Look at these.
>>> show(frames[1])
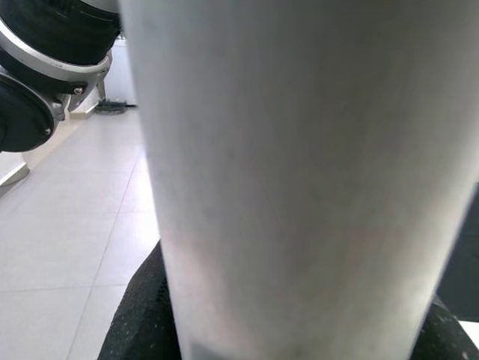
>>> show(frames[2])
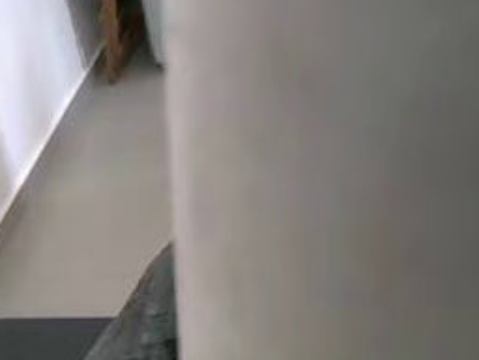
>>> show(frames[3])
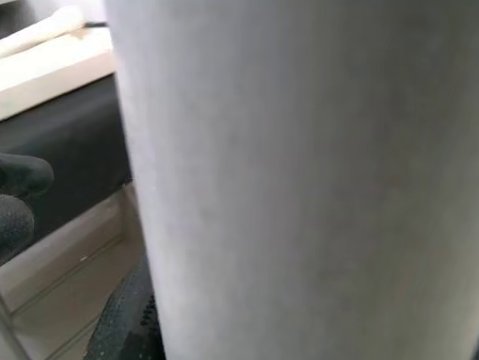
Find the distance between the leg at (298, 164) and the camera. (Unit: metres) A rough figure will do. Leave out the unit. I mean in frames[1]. 0.07
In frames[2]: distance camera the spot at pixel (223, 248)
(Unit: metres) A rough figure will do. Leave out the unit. 0.07
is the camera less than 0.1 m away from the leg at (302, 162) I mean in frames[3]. yes
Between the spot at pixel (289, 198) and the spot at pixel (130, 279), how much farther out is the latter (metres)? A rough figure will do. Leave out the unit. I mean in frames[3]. 0.02
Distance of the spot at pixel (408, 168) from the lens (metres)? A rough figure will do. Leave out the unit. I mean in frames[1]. 0.07
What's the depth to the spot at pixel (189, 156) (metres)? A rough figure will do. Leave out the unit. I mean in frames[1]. 0.07
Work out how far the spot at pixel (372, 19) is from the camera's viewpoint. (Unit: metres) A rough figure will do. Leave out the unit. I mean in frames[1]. 0.06
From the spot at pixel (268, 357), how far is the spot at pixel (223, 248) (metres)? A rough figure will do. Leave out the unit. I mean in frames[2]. 0.01
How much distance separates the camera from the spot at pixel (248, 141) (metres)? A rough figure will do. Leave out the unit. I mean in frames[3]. 0.06
